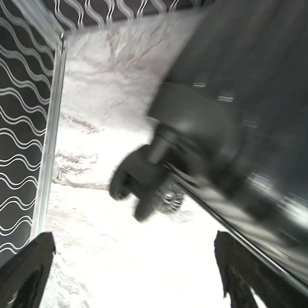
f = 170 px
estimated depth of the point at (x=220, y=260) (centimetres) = 9.8
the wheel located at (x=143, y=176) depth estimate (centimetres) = 13.5
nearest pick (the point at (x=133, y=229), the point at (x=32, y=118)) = point at (x=133, y=229)
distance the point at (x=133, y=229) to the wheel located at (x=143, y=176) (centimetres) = 21.7
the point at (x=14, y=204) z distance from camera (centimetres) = 32.7
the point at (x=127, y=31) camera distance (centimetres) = 40.0
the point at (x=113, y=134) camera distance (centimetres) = 35.6
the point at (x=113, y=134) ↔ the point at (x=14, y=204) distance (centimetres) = 24.2
